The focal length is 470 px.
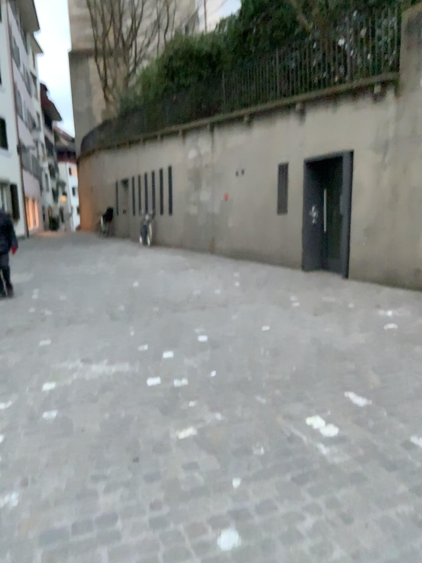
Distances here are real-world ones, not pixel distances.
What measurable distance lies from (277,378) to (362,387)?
24.0 inches

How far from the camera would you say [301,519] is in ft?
6.19

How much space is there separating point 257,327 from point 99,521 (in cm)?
301

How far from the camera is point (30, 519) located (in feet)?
6.59

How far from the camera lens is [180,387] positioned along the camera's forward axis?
3.42m

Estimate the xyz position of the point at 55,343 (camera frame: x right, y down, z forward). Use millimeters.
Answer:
(-1575, 688, 4766)

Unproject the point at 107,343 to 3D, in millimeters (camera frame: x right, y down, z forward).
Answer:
(-1013, 670, 4645)

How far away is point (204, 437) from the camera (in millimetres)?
2633

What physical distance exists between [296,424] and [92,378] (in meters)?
1.75

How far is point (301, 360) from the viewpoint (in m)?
3.80

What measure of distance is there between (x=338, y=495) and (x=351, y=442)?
48cm

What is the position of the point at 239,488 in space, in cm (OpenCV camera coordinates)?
(13, 96, 212)

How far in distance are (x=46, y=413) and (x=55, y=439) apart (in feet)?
1.43

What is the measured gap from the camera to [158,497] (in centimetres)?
209

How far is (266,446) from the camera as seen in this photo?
2479 mm

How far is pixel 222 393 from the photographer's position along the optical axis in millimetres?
3242

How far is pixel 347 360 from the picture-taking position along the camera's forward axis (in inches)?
146
